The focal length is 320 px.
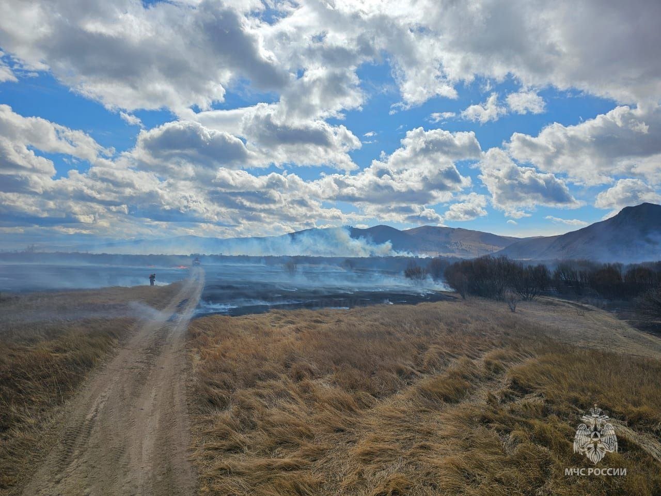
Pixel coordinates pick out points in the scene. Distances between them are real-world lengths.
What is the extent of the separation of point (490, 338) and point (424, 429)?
45.9 feet

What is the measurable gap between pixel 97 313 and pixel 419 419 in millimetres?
23563

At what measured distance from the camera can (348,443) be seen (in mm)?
7801

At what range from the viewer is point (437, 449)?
705 cm

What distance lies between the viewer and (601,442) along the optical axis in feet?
21.7

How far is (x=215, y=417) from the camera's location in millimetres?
9000

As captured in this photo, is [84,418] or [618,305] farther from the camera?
[618,305]

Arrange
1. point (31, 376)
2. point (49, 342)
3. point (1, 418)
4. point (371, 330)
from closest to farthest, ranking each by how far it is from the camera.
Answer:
point (1, 418) → point (31, 376) → point (49, 342) → point (371, 330)

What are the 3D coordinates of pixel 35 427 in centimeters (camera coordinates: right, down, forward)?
(-733, 445, 793)

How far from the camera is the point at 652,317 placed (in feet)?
109

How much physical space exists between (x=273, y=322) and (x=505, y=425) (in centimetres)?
1982

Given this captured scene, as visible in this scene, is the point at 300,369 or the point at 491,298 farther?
the point at 491,298

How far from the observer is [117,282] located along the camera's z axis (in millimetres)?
68875

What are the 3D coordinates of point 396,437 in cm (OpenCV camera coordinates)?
(160, 460, 777)

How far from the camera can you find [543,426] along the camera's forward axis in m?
7.20

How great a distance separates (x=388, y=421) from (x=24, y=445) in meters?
8.63

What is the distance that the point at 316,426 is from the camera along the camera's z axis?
8.54 meters

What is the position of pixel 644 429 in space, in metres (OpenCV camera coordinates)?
(7.12, 4.10, 7.23)

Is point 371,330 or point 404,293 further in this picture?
point 404,293

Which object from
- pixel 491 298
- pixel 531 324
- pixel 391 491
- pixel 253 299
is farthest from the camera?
pixel 491 298

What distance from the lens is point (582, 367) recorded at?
11539 millimetres

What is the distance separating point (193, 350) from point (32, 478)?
9.65m

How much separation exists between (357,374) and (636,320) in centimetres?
3657
